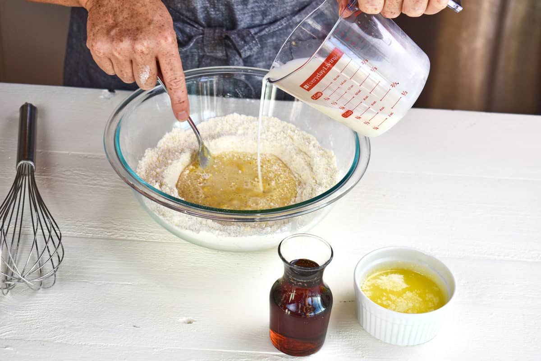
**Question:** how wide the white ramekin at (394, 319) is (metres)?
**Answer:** 0.088 metres

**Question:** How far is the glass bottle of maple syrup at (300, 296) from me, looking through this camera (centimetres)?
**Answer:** 70.7 centimetres

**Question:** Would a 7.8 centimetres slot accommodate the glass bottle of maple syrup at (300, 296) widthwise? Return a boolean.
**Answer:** true

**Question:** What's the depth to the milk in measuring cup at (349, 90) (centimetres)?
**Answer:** 75.5 centimetres

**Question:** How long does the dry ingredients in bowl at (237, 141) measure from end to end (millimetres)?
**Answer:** 220 millimetres

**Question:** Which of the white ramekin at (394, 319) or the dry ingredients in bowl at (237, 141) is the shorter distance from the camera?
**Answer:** the white ramekin

